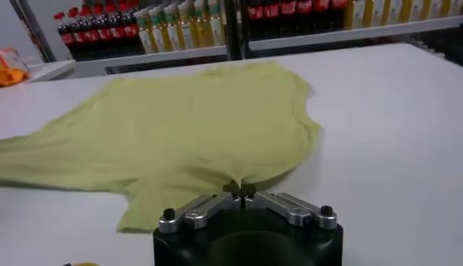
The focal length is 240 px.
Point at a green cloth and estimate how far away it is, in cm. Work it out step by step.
Position in the image: (164, 136)
Edges: (55, 187), (304, 81)
Apparent size = √((304 - 55)² + (187 - 81)²) = 271 px
Real size ≈ 46.2 cm
Depth = focal length × real size / apparent size = 240 × 46.2 / 271 = 40.9 cm
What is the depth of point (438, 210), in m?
0.23
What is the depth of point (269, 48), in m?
1.11
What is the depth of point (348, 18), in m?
1.04
